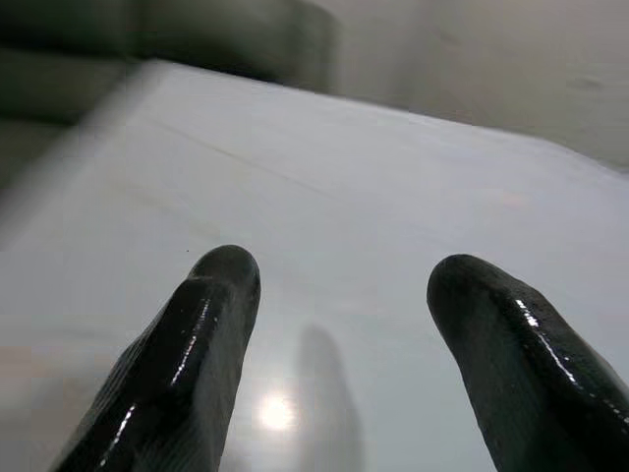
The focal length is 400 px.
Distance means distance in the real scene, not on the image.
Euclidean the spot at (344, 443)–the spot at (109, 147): 32.4cm.
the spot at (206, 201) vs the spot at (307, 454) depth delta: 15.8cm.
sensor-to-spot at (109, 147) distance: 35.7cm.
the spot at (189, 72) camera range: 70.4cm.
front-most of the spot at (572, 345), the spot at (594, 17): The spot at (572, 345).
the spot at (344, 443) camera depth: 15.4cm.
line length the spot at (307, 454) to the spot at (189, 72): 70.2cm.
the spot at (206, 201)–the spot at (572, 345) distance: 27.6cm.
